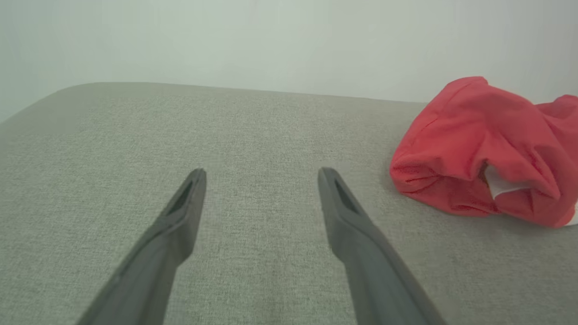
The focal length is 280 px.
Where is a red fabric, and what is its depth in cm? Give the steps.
Position in the image: (479, 127)
Opposite edges: (484, 216), (509, 93)
Size in the image = √((509 − 484)² + (216 − 93)²) = 126 px
True size ≈ 10.2 cm
Distance from the camera = focal length × true size / size in the image = 280 × 10.2 / 126 = 22.7 cm
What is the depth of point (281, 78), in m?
0.620
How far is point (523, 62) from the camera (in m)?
0.585
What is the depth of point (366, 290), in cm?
6.8
